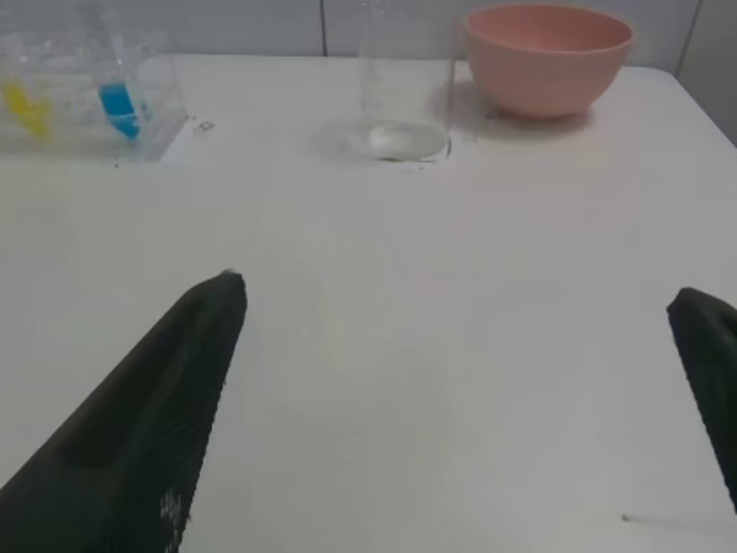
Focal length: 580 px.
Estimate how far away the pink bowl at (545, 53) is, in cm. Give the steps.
Real span ~ 12.9 cm
Edges: (469, 60), (624, 60)
Apparent span = 624 - 469 = 155 px
Depth = focal length * real span / apparent span = 580 * 12.9 / 155 = 48.3 cm
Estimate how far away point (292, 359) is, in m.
0.299
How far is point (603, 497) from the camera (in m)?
0.243
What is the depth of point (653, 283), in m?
0.352
